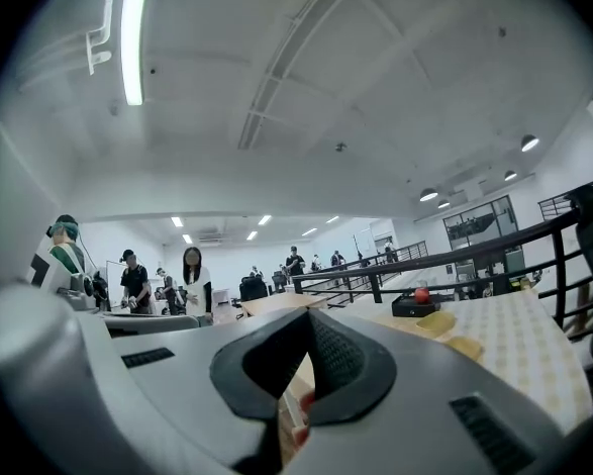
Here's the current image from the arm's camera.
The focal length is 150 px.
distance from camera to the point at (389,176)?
Depth: 442.4 cm.
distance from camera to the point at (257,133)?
Depth: 252.7 cm.
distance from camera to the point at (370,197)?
Depth: 430.7 cm.
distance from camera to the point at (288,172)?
Depth: 319.7 cm.
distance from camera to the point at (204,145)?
Depth: 254.5 cm.
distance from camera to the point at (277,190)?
Depth: 297.8 cm.
